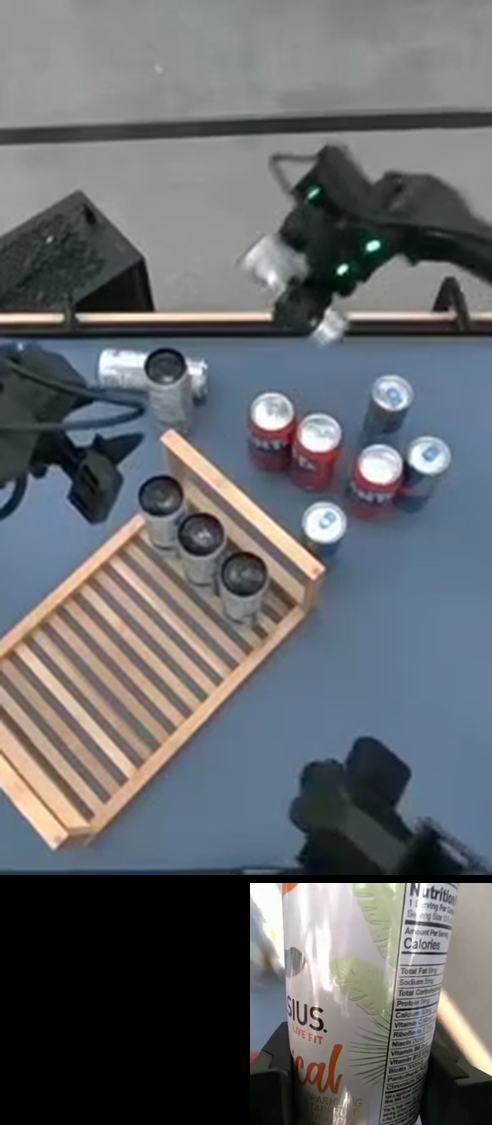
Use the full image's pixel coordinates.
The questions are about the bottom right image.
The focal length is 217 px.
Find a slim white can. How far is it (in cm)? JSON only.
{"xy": [353, 997], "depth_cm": 5.8}
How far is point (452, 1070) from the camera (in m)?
0.070
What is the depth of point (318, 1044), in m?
0.063
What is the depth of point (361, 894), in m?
0.054
